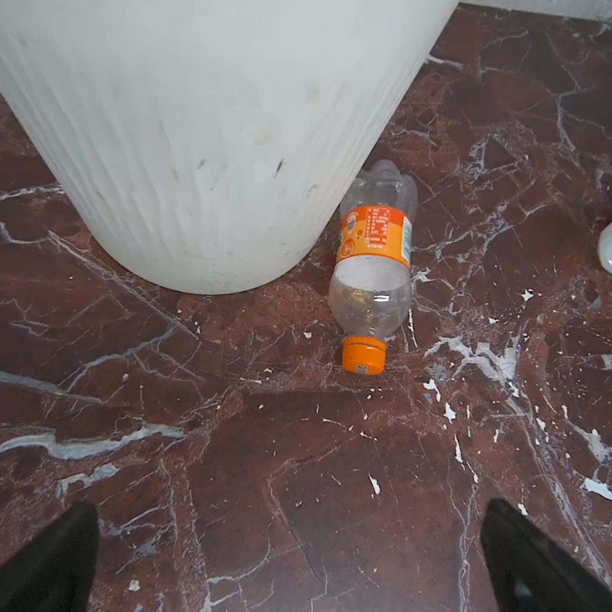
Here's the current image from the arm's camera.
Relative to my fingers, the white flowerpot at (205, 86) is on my left.
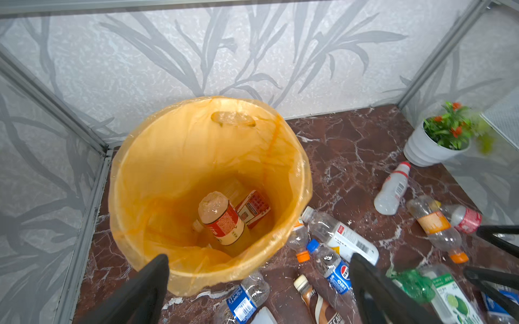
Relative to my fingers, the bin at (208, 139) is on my left.
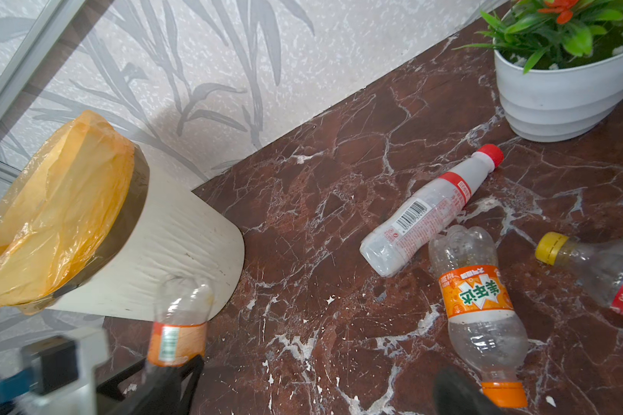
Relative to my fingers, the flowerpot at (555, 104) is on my right.
